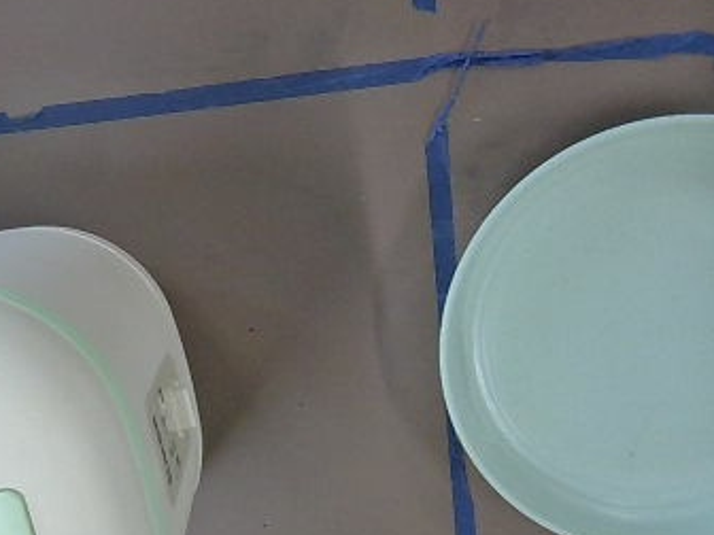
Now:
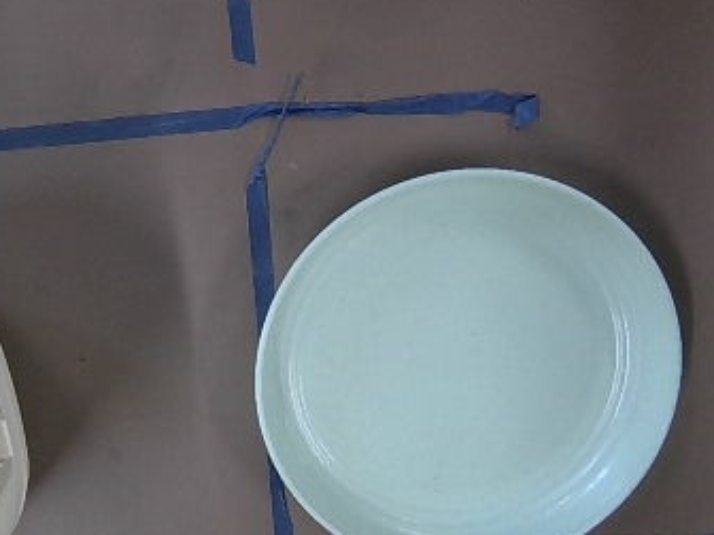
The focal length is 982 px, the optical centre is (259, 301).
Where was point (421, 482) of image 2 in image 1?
[616, 459]
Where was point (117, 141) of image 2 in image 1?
[290, 99]
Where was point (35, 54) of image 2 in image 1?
[204, 10]
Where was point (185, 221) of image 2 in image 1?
[361, 183]
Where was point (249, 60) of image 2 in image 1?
[429, 8]
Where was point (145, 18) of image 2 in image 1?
out of view
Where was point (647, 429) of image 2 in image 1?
out of view
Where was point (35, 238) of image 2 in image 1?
[203, 204]
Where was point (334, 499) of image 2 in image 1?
[521, 477]
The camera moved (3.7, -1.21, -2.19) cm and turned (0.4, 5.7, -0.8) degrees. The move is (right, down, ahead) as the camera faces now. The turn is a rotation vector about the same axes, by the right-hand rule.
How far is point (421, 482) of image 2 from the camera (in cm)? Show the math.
Same point in image 1: (616, 459)
Lens distortion: small
Without the rotation = (616, 459) rotated by (-0.4, -5.7, 0.8) degrees = (507, 465)
Parallax in x = 507 - 421 = 86 px
Pixels from centre = 507 - 259 = 248 px
Depth = (focal length * move right - pixels from centre * move ahead) / parallax = (982 * 3.7 - 248 * (-2.19)) / 86 = (3633.4 - (-543.12)) / 86 = 4176.52 / 86 = 48.6 cm
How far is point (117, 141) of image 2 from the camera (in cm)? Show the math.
Same point in image 1: (290, 99)
Lens distortion: small
Without the rotation = (290, 99) rotated by (-0.4, -5.7, 0.8) degrees = (195, 106)
Parallax in x = 195 - 117 = 78 px
Pixels from centre = 195 - 259 = -64 px
Depth = (focal length * move right - pixels from centre * move ahead) / parallax = (982 * 3.7 - (-64) * (-2.19)) / 78 = (3633.4 - 140.16) / 78 = 3493.24 / 78 = 44.8 cm
